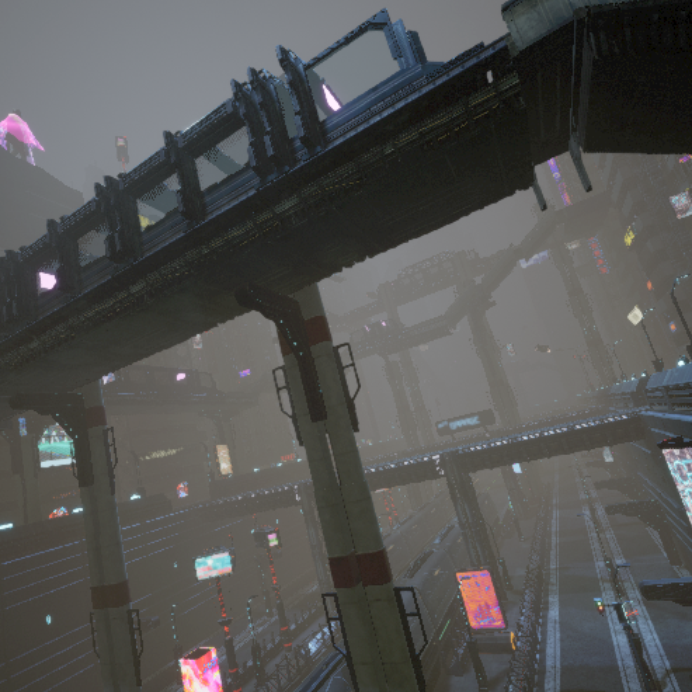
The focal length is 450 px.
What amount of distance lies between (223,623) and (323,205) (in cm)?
2854

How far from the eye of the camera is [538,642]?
2798cm

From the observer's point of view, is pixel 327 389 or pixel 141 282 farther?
pixel 327 389

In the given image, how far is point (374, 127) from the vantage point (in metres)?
10.9

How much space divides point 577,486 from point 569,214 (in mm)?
42892

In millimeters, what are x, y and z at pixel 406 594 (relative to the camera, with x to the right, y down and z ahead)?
(3616, 15564, 28009)

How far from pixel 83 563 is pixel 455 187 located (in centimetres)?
3753

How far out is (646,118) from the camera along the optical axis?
11.7 meters

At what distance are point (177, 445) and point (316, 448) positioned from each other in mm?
50035

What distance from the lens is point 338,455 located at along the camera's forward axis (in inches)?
664

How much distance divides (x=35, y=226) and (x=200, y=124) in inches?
1963

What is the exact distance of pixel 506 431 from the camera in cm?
6204

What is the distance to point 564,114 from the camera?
12.9 metres

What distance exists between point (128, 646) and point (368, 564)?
546 inches

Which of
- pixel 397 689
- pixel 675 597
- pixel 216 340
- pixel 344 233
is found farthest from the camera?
pixel 216 340

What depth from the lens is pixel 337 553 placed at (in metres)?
16.4

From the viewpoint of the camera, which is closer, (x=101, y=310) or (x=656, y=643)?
(x=101, y=310)

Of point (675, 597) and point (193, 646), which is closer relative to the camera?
point (675, 597)

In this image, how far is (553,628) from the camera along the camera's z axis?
29701mm

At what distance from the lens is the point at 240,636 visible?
129 ft

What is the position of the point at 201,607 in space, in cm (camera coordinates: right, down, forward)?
(-1411, 2520, 4130)

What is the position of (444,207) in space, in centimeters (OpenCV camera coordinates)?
(286, -417, 1406)

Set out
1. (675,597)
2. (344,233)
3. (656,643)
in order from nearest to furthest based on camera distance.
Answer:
(344,233) < (675,597) < (656,643)
